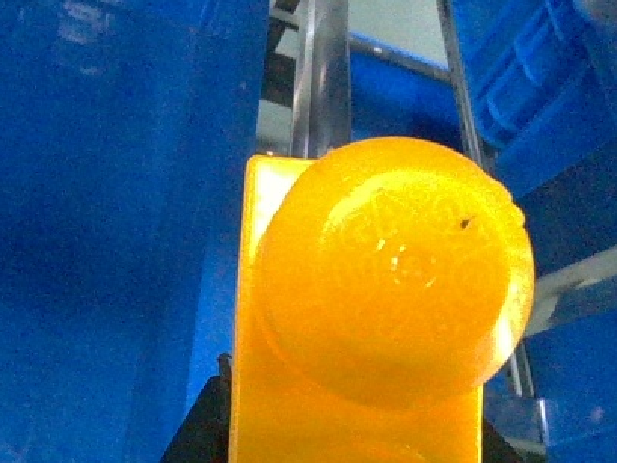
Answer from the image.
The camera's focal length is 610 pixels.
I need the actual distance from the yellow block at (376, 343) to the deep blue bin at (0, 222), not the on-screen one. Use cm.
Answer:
Best guess: 39.4 cm.
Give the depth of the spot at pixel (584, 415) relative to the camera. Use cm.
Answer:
The camera is 45.2 cm from the spot at pixel (584, 415).
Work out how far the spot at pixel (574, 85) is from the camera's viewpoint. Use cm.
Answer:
I'd say 57.3 cm.
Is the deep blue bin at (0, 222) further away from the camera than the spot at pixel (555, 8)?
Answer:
no
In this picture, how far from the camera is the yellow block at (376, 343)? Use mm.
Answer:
It's roughly 59 mm from the lens.
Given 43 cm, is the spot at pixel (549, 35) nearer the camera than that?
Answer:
no
